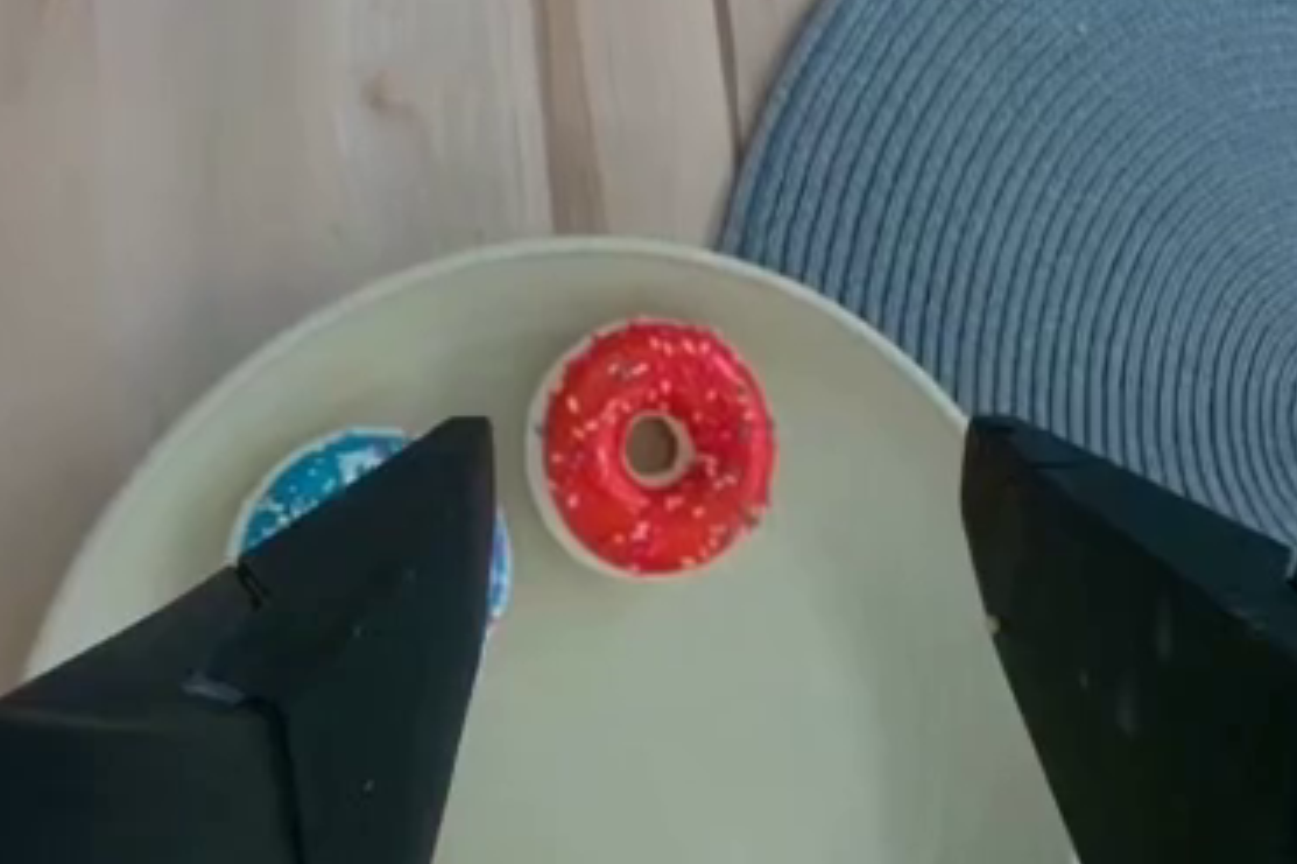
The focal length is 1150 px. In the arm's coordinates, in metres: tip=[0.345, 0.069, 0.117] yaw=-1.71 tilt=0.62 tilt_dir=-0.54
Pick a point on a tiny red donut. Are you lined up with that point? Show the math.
Tiny red donut: pixel (655, 445)
Spot straight below the gripper: (539, 498)
Offset right in the image ≈ 0.025 m
Offset up in the image ≈ 0.011 m
Image right, in the arm's axes = (cos(yaw), sin(yaw)) = (cos(-1.71), sin(-1.71)) = (-0.139, -0.990)
Image up, in the arm's axes = (-sin(yaw), cos(yaw)) = (0.990, -0.139)
Move = offset right × image right + offset up × image up = 0.025 × (-0.139, -0.990) + 0.011 × (0.990, -0.139) = (0.007, -0.026) m
Target = tip + move = (0.345, 0.069) + (0.007, -0.026) = (0.352, 0.043) m
Length of the move = √(0.007² + (-0.026)²) = 0.027 m
Lined up (within 0.02 m)? 0.027 ≥ 0.02, so no
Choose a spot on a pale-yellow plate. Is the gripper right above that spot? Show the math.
Pale-yellow plate: pixel (690, 746)
Spot straight below the gripper: (539, 498)
Offset right in the image ≈ 0.036 m
Offset up in the image ≈ -0.049 m
Image right, in the arm's axes = (cos(yaw), sin(yaw)) = (cos(-1.71), sin(-1.71)) = (-0.139, -0.990)
Image up, in the arm's axes = (-sin(yaw), cos(yaw)) = (0.990, -0.139)
Move = offset right × image right + offset up × image up = 0.036 × (-0.139, -0.990) + (-0.049) × (0.990, -0.139) = (-0.054, -0.029) m
Target = tip + move = (0.345, 0.069) + (-0.054, -0.029) = (0.291, 0.040) m
Length of the move = √((-0.054)² + (-0.029)²) = 0.061 m
Lined up (within 0.02 m)? 0.061 ≥ 0.02, so no
